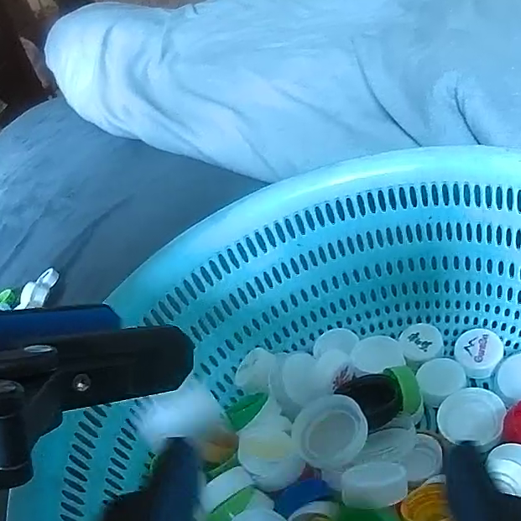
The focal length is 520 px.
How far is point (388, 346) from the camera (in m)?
0.328
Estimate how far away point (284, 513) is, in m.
0.247
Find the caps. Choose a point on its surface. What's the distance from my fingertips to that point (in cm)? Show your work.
Where the fingertips would meet: at (320, 457), depth ≈ 12.9 cm
Caps: at (371, 491), depth ≈ 23.7 cm
Ahead = object depth - fingertip depth = 23.7 - 12.9 = 10.8 cm
Right of the fingertips ≈ 2.5 cm
Down from the fingertips ≈ 4.8 cm
Total distance = √(ahead² + right² + down²) = √(10.8² + 2.5² + 4.8²) = 12.1 cm
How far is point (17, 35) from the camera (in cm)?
225.3
